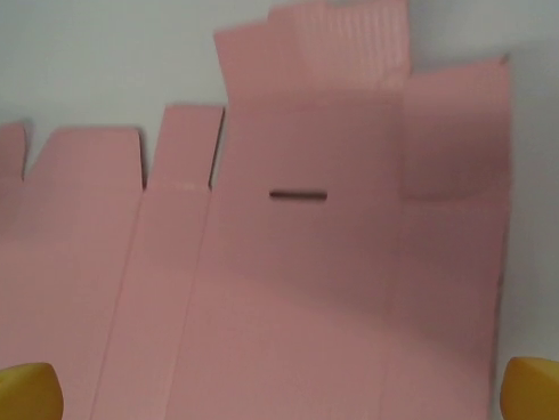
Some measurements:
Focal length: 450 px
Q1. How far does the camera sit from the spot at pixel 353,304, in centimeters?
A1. 18.4

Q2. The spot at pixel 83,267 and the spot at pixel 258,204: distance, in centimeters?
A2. 10.5

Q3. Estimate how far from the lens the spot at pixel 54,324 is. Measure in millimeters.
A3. 235

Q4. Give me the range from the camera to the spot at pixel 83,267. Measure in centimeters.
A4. 23.7

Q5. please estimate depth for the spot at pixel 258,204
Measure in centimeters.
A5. 21.0

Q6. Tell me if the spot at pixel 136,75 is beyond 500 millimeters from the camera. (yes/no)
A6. no

